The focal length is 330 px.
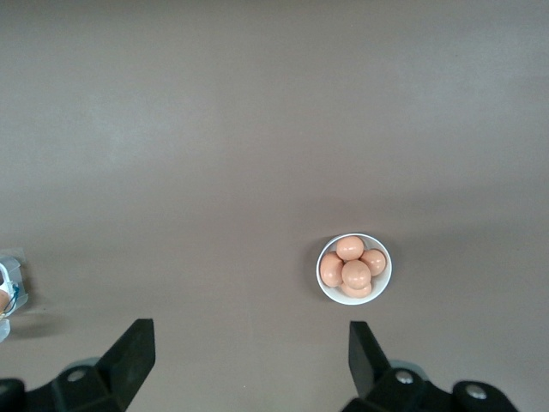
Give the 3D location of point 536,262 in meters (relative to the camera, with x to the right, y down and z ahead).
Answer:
(0.447, 0.094, 0.565)

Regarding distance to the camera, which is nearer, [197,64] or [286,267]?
[197,64]

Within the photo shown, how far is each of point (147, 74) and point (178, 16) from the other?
99 millimetres

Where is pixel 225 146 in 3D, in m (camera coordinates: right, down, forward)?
(-0.083, -0.099, 0.538)

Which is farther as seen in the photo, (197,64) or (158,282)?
(158,282)

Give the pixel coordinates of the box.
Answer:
[9,290]

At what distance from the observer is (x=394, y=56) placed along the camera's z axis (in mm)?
513

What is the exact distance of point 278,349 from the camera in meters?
0.60

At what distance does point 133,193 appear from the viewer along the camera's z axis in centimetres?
55.2

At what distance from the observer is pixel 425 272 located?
57.0 centimetres

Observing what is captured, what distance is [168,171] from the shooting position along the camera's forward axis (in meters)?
0.55

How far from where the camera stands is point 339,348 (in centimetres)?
59.4

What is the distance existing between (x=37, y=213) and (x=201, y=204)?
0.926ft

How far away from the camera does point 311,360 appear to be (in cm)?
59.8

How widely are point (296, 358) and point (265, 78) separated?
1.589 ft

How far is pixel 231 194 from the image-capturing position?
1.808ft

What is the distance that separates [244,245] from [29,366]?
46.3 centimetres
